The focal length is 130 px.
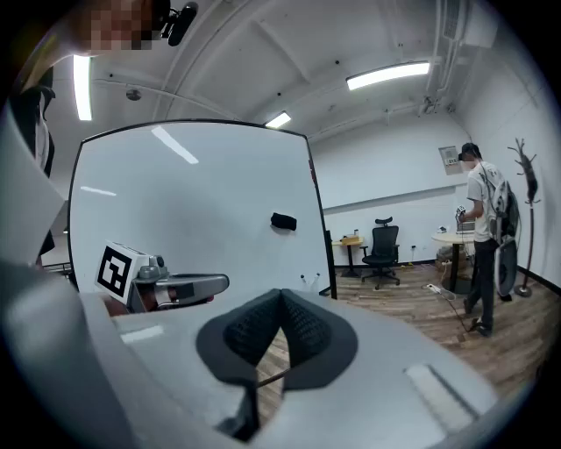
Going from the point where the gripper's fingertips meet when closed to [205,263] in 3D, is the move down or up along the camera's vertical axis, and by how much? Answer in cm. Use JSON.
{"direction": "down", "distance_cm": 8.7}

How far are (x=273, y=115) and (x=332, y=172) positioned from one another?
1793 millimetres

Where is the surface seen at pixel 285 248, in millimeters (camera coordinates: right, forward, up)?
(16, 582, -108)

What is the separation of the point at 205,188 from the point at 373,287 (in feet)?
8.372

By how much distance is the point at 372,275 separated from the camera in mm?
2050

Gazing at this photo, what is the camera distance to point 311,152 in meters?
3.120

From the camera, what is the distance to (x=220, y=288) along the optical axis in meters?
0.175

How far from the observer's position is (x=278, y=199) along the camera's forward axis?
0.590 m

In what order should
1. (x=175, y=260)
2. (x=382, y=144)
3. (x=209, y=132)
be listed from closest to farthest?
1. (x=175, y=260)
2. (x=209, y=132)
3. (x=382, y=144)

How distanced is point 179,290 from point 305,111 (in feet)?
10.374

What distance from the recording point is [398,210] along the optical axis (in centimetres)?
212.6

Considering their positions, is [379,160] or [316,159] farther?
[316,159]

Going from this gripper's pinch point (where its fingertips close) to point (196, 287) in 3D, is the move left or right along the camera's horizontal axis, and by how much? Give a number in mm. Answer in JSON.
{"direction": "left", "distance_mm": 111}

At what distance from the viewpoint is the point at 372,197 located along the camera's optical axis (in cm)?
241.7

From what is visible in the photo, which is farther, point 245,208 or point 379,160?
point 379,160

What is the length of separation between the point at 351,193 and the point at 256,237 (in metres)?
2.799

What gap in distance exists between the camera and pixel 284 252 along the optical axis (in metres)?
0.579

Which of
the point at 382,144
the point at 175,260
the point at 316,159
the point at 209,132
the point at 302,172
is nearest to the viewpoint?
the point at 175,260

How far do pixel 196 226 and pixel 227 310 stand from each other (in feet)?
1.474

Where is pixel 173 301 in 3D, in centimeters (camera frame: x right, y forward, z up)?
(-14.3, 13.2, -10.2)

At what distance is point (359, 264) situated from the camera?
2.638 metres

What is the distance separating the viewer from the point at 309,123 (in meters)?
2.525

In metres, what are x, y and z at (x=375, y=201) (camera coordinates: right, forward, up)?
(1.959, 2.396, 0.487)

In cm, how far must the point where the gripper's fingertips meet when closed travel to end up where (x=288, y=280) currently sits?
51.1

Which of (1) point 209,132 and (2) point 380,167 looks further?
(2) point 380,167

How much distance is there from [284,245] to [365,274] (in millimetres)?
2571

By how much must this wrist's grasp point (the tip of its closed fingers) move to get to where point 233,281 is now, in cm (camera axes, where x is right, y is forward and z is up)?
(-17.6, 35.8, -16.3)
